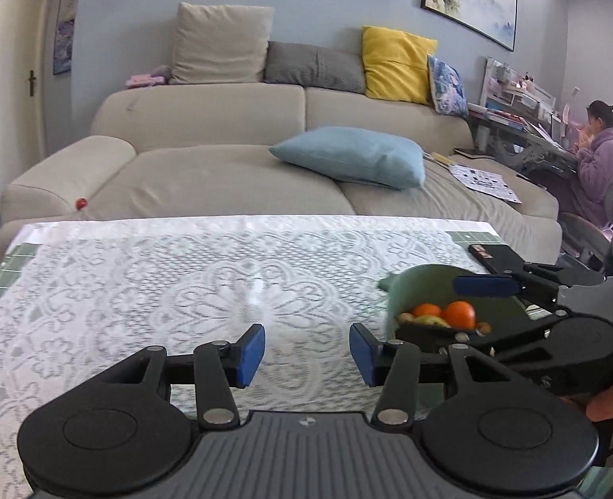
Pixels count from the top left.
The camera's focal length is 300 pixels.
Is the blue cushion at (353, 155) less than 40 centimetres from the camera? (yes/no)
No
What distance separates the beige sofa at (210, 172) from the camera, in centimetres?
77.7 centimetres
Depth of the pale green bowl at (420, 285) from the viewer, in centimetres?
35.3 centimetres
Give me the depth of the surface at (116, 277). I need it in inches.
15.4 inches
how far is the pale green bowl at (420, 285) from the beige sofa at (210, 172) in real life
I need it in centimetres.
64.5 centimetres
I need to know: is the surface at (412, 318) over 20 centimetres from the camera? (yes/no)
Yes
